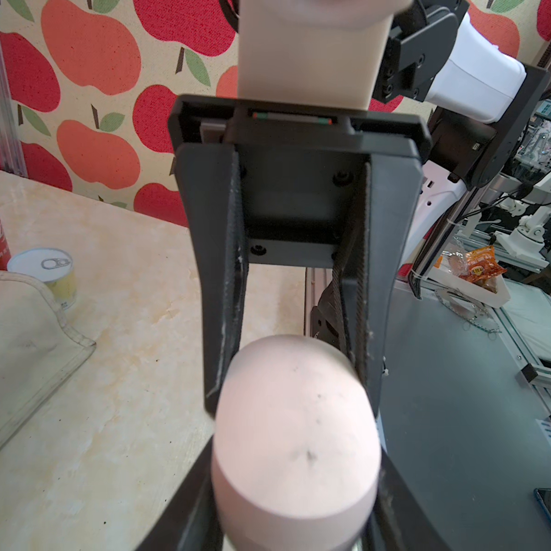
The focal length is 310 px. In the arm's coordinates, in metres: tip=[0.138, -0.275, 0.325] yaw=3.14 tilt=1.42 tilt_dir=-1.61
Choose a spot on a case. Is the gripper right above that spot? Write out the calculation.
Case: pixel (296, 430)
Spot straight below the gripper: below the picture
Error right in the picture ~ -0.008 m
Error up in the picture ~ -0.012 m (measured parallel to the ground, though from here the point appears above the landing spot)
Picture right, in the arm's axes = (cos(yaw), sin(yaw)) = (cos(3.14), sin(3.14)) = (-1.000, 0.002)
Picture up, in the arm's axes = (-sin(yaw), cos(yaw)) = (-0.002, -1.000)
Move = error right * picture right + error up * picture up = -0.008 * (-1.000, 0.002) + (-0.012) * (-0.002, -1.000) = (0.008, 0.012) m
Target = tip + move = (0.138, -0.275) + (0.008, 0.012) = (0.146, -0.263) m
Length of the move = sqrt(0.008**2 + 0.012**2) = 0.014 m
Lined up (within 0.02 m)? 0.014 < 0.02, so yes
